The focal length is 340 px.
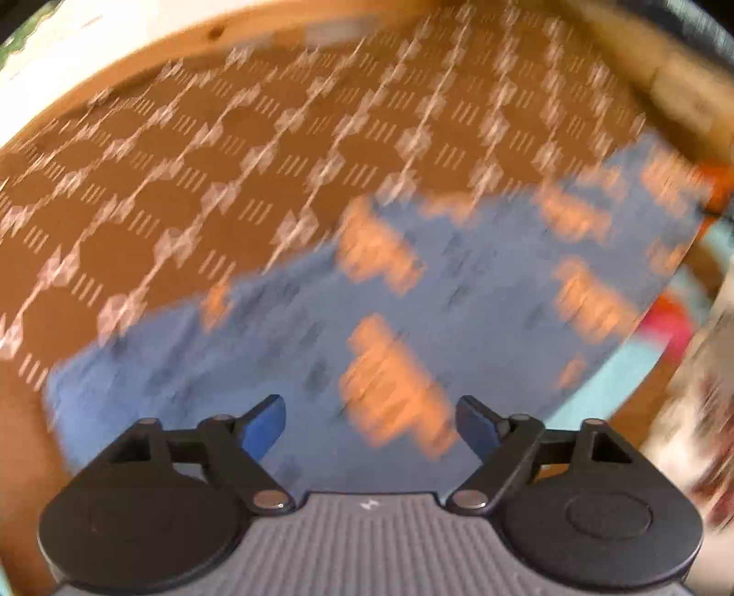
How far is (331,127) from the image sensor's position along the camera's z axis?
0.329 meters

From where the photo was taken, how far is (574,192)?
0.288 meters

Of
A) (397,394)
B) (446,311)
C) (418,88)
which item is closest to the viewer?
(397,394)

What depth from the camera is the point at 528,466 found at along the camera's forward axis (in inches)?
2.92

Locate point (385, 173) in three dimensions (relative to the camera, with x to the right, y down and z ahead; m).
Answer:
(0.013, -0.133, 0.298)

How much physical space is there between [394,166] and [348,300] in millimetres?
151

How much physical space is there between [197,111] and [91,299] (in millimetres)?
261

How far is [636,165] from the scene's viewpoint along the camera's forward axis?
0.983 ft

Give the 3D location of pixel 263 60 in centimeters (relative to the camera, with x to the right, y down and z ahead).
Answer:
(-14.9, -35.4, 35.3)

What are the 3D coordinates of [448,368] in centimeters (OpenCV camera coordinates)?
(4.8, 3.2, 20.4)

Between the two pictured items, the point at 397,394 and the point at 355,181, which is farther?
the point at 355,181

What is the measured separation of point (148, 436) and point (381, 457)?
132mm

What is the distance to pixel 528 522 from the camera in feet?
0.152

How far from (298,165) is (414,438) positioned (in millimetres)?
272

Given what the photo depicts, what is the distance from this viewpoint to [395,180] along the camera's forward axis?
0.296 metres

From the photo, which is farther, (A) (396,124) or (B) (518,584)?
(A) (396,124)

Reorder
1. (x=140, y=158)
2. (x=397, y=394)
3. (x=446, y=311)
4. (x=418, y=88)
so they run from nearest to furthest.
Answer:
(x=397, y=394)
(x=446, y=311)
(x=140, y=158)
(x=418, y=88)

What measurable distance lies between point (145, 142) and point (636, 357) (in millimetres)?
497

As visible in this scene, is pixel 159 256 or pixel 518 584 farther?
pixel 159 256

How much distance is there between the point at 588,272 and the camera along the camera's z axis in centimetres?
23.1

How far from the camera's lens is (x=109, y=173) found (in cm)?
23.5

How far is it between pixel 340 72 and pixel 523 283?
1.190 ft

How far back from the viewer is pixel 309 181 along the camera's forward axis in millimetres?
302
